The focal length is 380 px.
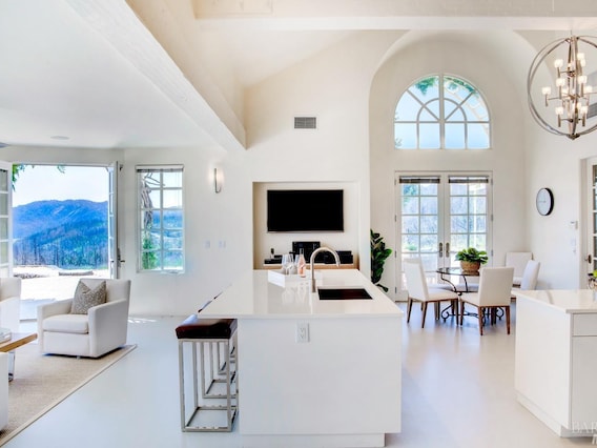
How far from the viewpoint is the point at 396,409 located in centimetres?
228

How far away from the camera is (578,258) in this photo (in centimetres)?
524

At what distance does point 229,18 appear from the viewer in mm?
2863

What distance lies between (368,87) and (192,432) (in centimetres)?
478

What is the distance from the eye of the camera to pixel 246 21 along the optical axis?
2.89 metres

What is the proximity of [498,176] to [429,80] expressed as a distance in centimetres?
200

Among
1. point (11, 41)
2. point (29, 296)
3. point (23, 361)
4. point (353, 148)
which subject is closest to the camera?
point (11, 41)

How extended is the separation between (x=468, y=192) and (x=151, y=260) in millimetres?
5310

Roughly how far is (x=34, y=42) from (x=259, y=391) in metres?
2.71

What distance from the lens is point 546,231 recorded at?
5.95 meters

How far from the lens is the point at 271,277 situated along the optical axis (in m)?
3.43

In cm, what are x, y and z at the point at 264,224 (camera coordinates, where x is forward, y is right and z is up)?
(585, -52, -1)

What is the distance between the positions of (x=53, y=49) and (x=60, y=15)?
0.52 meters

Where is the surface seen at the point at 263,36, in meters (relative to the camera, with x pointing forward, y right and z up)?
(4.30, -0.40, 2.11)

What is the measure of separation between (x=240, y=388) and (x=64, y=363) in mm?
2534

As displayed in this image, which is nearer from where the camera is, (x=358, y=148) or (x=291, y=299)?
(x=291, y=299)

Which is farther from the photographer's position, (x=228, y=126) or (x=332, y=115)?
(x=332, y=115)

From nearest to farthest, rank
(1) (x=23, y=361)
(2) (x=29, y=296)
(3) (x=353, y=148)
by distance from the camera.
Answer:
(1) (x=23, y=361) < (3) (x=353, y=148) < (2) (x=29, y=296)

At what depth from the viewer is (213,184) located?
19.0 ft

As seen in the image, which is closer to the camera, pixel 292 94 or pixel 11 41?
pixel 11 41

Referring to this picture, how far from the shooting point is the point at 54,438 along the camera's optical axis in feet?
8.13

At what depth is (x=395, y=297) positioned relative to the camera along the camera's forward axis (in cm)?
653

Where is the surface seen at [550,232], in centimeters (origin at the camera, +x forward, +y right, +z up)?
(585, 381, -13)
